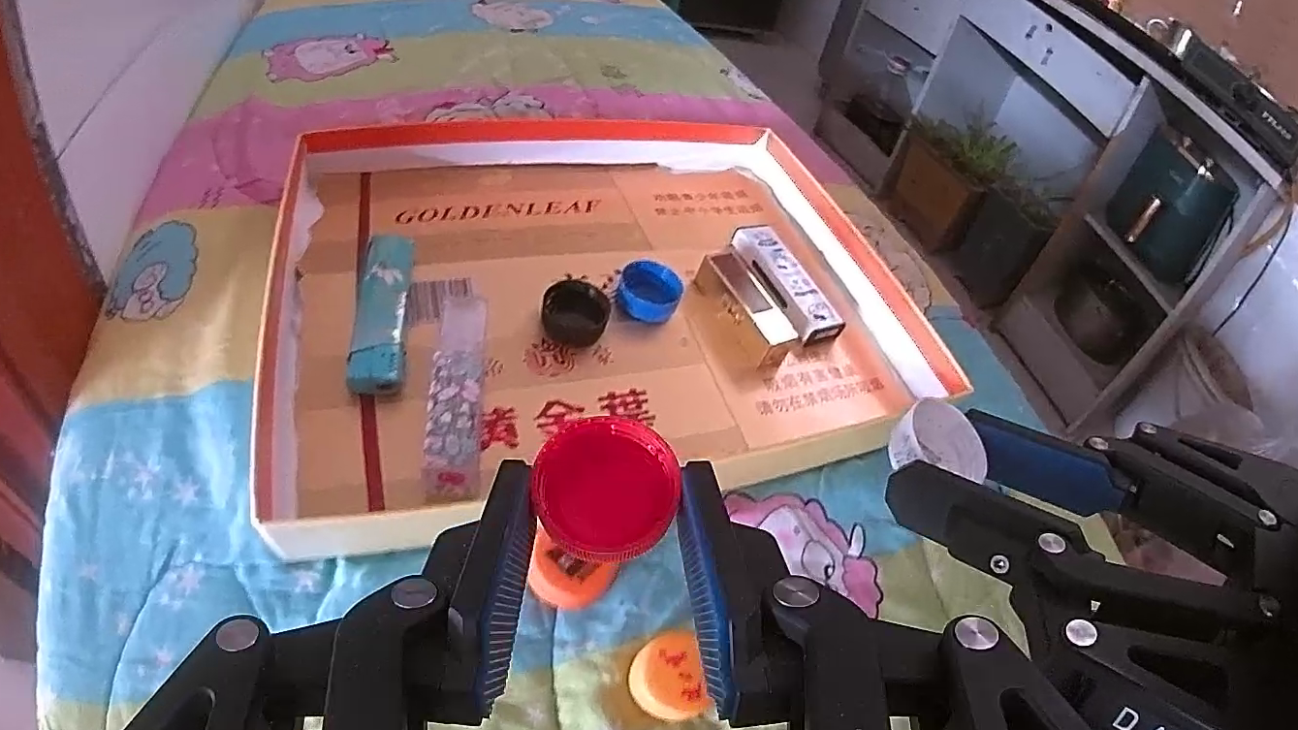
the teal bar vs the gold box at (x=739, y=304) nearer camera = The teal bar.
the black cap at (x=576, y=309) vs the shallow orange-rimmed box at (x=525, y=135) nearer camera = The black cap.
the red cap at (x=605, y=489) vs the white box at (x=787, y=285) nearer camera = The red cap.
the blue cap at (x=649, y=292) observed depth = 29 centimeters.
d(the red cap at (x=605, y=489), the white box at (x=787, y=285)) = 21 centimeters.
gripper opening for the blue cap at (x=649, y=292) = 3 centimeters.
